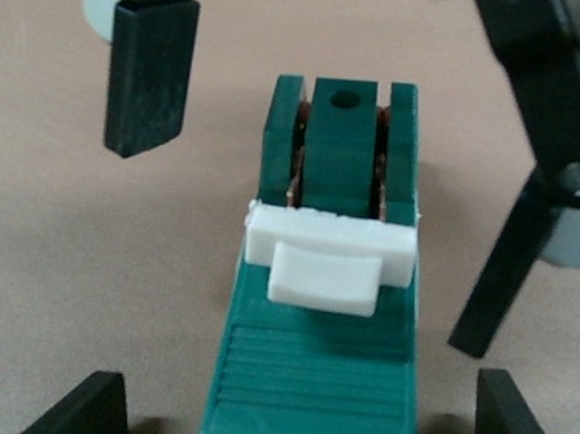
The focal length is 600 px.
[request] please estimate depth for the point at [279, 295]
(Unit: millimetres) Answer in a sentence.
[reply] Along the camera's viewing axis, the point at [279, 295] is 123 millimetres out.
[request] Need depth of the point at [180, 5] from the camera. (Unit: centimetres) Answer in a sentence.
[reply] Along the camera's viewing axis, the point at [180, 5] is 13.6 centimetres out.
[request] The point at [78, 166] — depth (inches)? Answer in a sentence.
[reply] The camera sees the point at [78, 166] at a depth of 8.6 inches.
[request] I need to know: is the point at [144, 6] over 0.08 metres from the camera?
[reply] yes
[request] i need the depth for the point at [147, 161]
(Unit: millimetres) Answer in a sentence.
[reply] The point at [147, 161] has a depth from the camera of 219 millimetres.
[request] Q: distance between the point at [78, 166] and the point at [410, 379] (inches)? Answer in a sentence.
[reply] distance from the point at [78, 166] to the point at [410, 379] is roughly 5.8 inches
